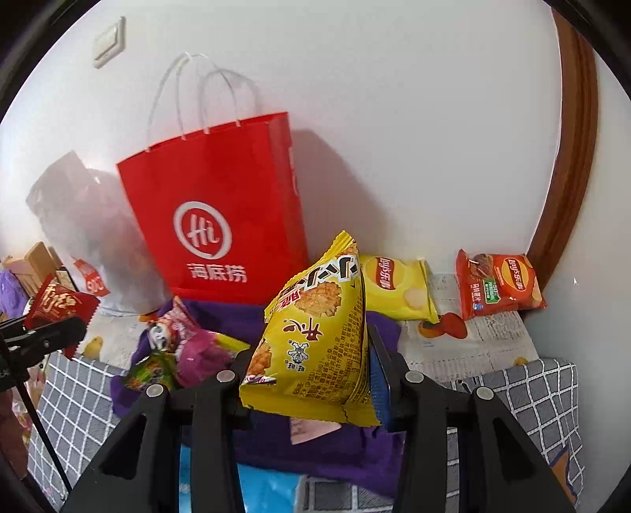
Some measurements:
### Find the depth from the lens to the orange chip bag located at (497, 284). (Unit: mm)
324

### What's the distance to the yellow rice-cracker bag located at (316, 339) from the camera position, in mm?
85

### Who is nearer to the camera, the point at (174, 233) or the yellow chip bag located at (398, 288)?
point at (174, 233)

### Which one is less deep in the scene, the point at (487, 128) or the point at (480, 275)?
point at (487, 128)

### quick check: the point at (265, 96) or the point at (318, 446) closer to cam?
point at (318, 446)

